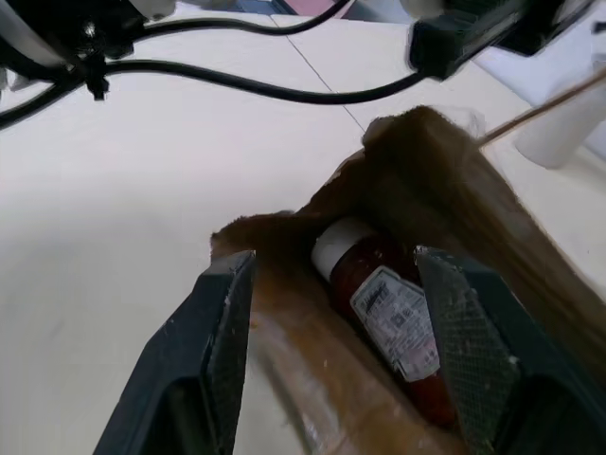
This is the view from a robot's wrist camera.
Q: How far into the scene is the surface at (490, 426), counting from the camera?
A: 6.4cm
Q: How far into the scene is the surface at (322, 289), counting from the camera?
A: 26.0cm
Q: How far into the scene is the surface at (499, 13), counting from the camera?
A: 11.0cm
